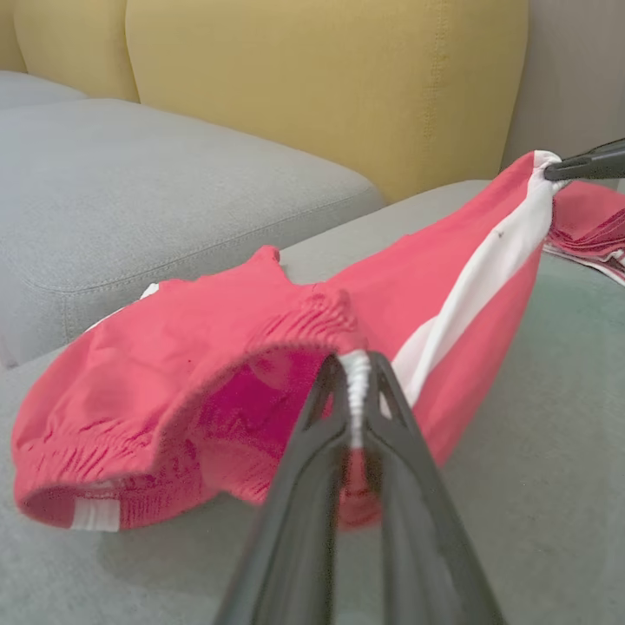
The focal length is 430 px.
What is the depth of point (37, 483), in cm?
14.0
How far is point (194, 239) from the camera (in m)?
0.52
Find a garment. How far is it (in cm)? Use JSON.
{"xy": [131, 461], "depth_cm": 13.6}
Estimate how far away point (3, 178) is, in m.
0.64
